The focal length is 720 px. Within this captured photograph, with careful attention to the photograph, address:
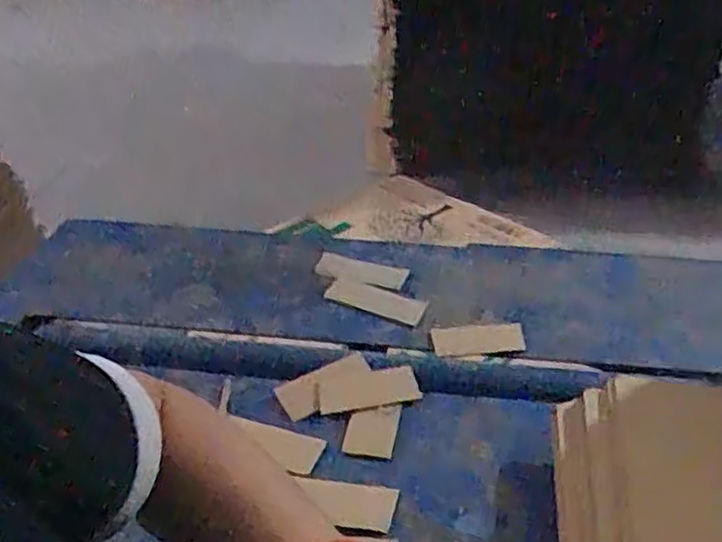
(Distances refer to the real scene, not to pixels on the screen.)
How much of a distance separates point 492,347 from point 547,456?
0.139m

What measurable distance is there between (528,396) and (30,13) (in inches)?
24.66

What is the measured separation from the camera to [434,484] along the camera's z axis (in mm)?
503

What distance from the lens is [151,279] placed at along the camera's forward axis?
69.0 cm

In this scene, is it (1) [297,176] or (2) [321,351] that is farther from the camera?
(1) [297,176]

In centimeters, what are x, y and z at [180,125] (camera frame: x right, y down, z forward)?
(-19.1, -15.4, 76.1)

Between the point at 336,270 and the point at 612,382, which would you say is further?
the point at 336,270

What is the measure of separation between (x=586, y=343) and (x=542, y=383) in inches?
4.84

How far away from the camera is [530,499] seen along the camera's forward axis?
472 millimetres

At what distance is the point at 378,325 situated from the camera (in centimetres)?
63.5

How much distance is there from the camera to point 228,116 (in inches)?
28.90

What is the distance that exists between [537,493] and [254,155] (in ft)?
1.488

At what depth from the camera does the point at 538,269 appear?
2.046ft

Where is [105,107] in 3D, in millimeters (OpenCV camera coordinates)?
(-275, -176, 775)

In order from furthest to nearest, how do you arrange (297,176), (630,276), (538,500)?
(297,176)
(630,276)
(538,500)

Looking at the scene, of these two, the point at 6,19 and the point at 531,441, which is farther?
the point at 6,19

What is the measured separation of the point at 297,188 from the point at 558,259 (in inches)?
10.98

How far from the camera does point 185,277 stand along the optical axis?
0.694 metres

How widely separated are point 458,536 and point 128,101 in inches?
21.94

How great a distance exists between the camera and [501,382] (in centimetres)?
57.2

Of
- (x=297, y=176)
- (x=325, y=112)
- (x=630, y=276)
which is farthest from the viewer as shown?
(x=297, y=176)

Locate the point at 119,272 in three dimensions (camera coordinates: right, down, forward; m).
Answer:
(-0.231, 0.001, 0.689)

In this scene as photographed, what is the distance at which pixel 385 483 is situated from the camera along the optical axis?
508 mm
